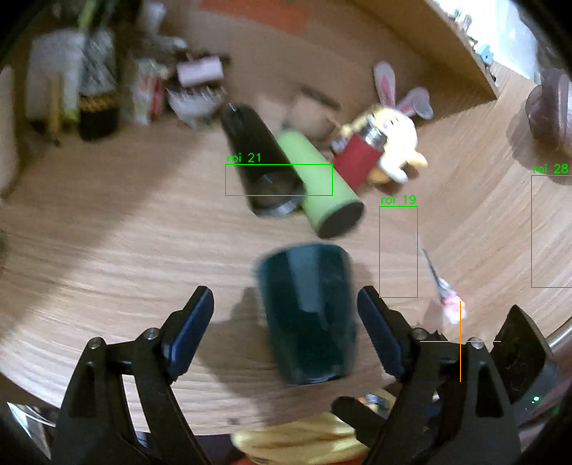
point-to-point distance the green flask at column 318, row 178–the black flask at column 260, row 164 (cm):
7.1
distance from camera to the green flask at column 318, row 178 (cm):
25.1
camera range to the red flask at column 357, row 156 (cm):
29.4
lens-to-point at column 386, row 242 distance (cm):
33.3
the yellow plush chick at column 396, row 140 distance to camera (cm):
36.8
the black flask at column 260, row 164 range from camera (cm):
22.1
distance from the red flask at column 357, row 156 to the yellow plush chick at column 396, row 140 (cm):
15.8
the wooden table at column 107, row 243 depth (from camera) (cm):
14.4
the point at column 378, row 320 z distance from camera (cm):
8.3
